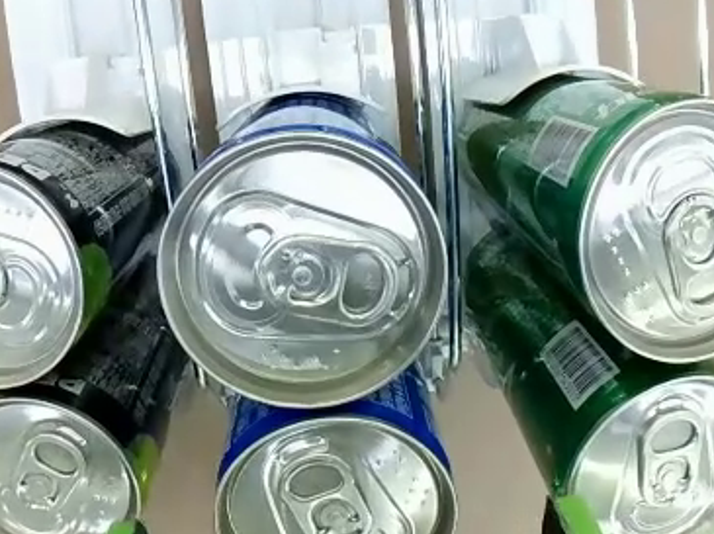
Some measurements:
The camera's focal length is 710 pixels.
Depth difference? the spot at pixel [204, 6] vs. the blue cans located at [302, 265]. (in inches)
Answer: The spot at pixel [204, 6] is farther by 4.3 inches.
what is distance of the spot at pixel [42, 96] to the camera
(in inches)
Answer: It's about 9.4 inches away.
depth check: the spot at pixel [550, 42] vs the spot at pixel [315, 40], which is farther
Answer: The spot at pixel [315, 40] is further.
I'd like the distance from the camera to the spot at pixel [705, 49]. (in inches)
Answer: That's 9.8 inches.
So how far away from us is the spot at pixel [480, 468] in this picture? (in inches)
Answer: Somewhere near 12.0 inches.
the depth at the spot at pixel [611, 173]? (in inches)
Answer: Somewhere near 4.8 inches.
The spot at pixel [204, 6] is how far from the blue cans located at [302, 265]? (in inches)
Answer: Around 5.9 inches.
